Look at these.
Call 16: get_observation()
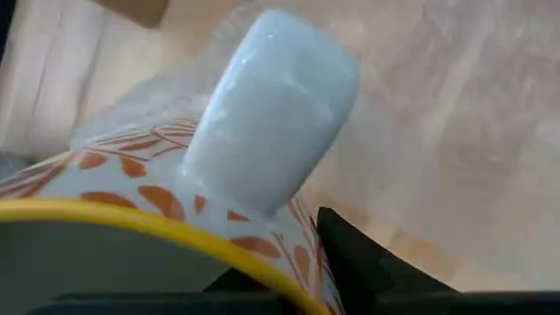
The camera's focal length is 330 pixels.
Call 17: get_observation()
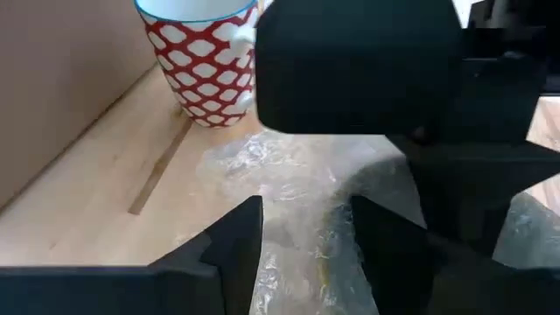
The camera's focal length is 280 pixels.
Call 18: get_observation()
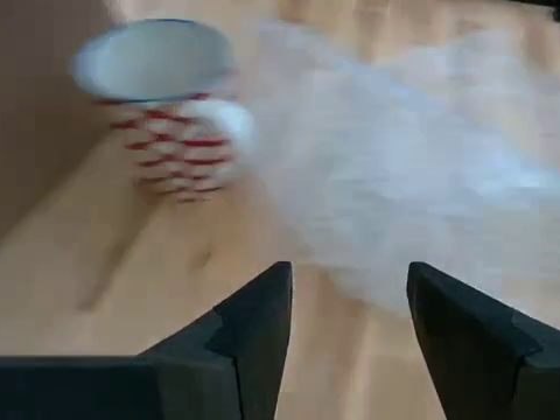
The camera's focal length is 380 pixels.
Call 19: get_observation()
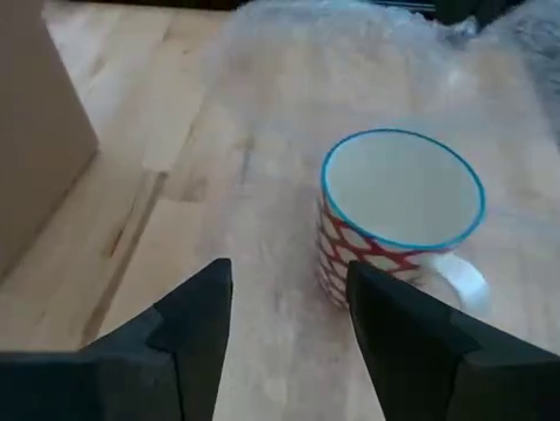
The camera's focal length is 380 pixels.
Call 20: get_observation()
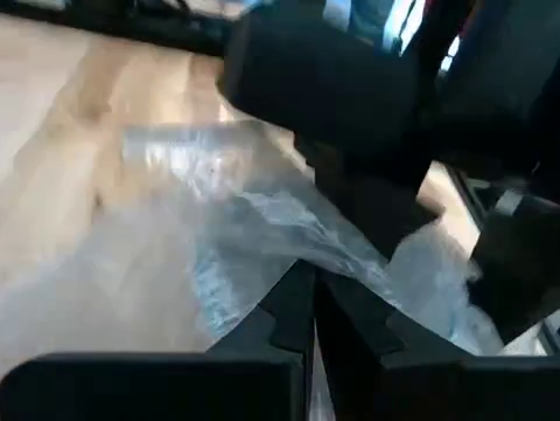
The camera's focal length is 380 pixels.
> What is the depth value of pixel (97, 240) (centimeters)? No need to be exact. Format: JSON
{"result_cm": 22}
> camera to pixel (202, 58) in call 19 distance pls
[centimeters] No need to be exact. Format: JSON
{"result_cm": 45}
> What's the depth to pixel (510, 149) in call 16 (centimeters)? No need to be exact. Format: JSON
{"result_cm": 20}
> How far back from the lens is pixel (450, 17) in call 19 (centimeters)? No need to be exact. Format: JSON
{"result_cm": 51}
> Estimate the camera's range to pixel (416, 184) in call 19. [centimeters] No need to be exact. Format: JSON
{"result_cm": 21}
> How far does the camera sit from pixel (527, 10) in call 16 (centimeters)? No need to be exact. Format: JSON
{"result_cm": 20}
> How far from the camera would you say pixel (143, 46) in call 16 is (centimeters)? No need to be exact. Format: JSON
{"result_cm": 33}
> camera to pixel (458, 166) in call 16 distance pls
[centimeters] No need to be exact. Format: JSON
{"result_cm": 21}
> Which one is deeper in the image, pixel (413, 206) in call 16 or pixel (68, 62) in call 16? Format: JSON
{"result": "pixel (68, 62) in call 16"}
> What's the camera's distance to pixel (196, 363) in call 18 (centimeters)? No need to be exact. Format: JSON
{"result_cm": 4}
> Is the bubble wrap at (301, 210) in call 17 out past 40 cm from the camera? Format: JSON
{"result": false}
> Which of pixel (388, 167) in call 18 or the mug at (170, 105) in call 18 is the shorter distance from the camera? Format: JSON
{"result": "mug at (170, 105) in call 18"}
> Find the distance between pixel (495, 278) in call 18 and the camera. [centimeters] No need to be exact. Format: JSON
{"result_cm": 25}
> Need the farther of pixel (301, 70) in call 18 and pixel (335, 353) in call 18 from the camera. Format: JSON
{"result": "pixel (301, 70) in call 18"}
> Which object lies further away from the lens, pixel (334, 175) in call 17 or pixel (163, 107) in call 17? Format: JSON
{"result": "pixel (163, 107) in call 17"}
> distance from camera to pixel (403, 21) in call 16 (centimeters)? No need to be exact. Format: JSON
{"result_cm": 23}
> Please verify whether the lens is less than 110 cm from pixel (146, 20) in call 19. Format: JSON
{"result": true}
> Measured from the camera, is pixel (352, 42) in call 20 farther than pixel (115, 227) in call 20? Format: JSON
{"result": false}
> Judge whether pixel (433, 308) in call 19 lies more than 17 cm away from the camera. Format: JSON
{"result": false}
